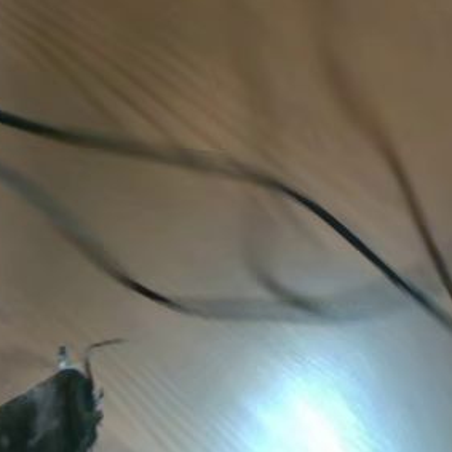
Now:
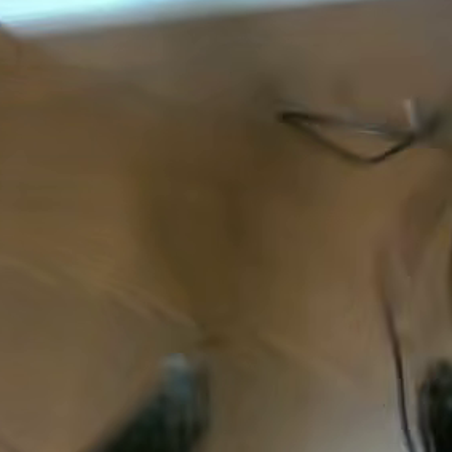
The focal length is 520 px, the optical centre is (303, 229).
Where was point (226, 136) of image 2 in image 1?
out of view
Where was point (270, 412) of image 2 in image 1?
[77, 180]
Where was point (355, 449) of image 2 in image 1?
[152, 237]
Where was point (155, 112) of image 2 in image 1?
out of view
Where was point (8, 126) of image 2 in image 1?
out of view
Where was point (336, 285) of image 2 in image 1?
[176, 43]
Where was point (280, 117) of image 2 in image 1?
out of view
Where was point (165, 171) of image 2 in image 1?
out of view
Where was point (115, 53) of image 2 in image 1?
out of view
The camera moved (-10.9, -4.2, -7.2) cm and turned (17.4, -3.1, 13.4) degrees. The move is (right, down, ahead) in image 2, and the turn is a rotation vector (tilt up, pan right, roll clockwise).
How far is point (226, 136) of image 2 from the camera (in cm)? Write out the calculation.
Same point in image 1: out of view, so can't triangulate
Estimated depth ≈ 54.1 cm
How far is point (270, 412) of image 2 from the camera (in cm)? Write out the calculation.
Same point in image 1: (77, 180)
Lens distortion: small
Corrected for the turn = (77, 180) rotated by (-17.4, 3.1, -13.4) degrees = (116, 389)
Disparity in x = 116 − 270 = -154 px
Pixels from centre = 116 − 303 = -187 px
Depth = (focal length × move right − pixels from centre × move ahead) ÷ disparity = (520 × (-10.9) − (-187) × (-7.2)) ÷ (-154) = (-5668 − 1346.4) ÷ (-154) = -7014.4 ÷ (-154) = 45.5 cm
